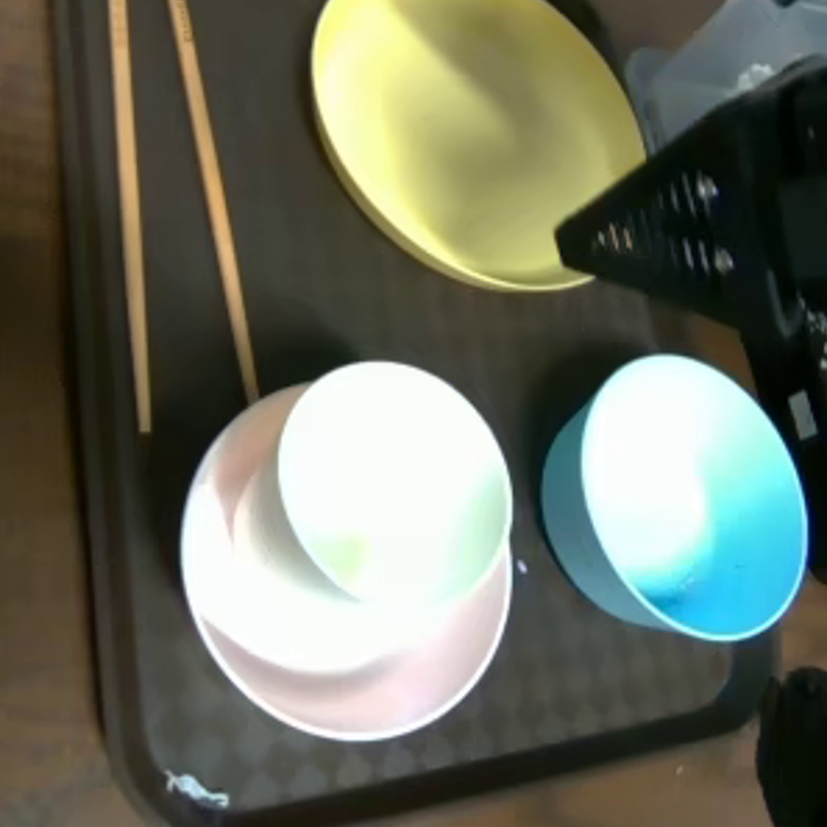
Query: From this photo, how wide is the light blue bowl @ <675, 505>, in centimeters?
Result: To grasp the light blue bowl @ <675, 505>, the gripper must open about 12.0 centimeters.
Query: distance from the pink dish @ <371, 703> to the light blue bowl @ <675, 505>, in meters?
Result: The distance separating the pink dish @ <371, 703> and the light blue bowl @ <675, 505> is roughly 0.181 meters.
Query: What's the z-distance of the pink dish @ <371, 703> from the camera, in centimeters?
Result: The distance from the camera to the pink dish @ <371, 703> is 31.8 centimeters.
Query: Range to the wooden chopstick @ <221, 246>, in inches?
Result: The camera sees the wooden chopstick @ <221, 246> at a depth of 14.5 inches.
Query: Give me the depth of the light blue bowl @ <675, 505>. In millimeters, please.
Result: The camera sees the light blue bowl @ <675, 505> at a depth of 415 millimeters.
